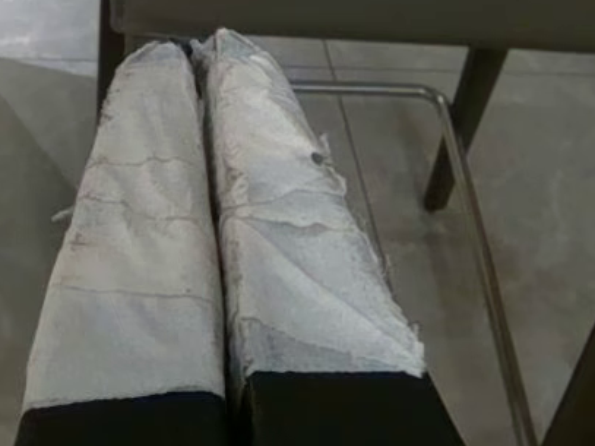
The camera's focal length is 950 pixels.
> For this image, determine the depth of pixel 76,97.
119.5 centimeters
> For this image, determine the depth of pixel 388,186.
117.8 centimeters
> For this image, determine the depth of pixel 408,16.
46.4 centimeters
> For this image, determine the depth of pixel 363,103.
128.0 centimeters
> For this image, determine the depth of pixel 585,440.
75.8 centimeters
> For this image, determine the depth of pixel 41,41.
126.4 centimeters
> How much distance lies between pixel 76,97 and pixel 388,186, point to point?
40.3 centimeters
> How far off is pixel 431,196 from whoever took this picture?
115.7 centimeters
